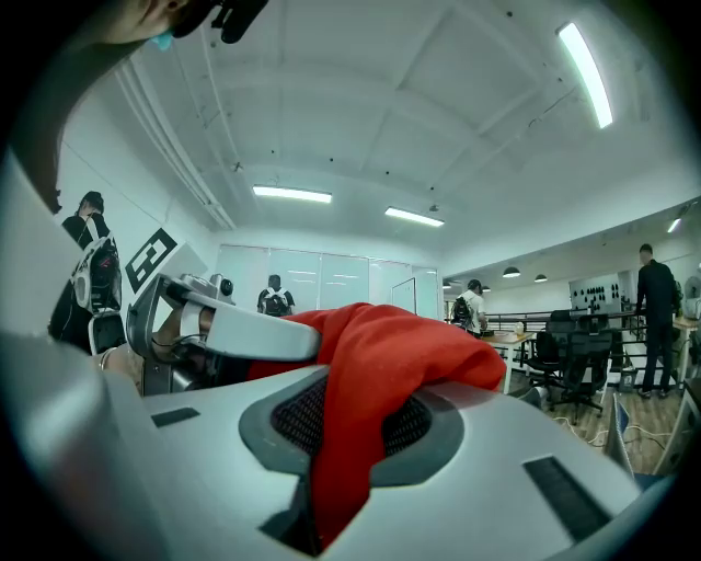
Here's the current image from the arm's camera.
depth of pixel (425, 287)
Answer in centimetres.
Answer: 443 centimetres
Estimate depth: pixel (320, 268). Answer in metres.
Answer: 3.73 metres
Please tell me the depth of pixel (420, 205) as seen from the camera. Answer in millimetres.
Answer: 3632 millimetres
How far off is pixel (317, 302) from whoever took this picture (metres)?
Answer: 3.60 metres
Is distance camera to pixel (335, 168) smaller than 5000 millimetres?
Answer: Yes
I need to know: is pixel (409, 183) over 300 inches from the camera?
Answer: No
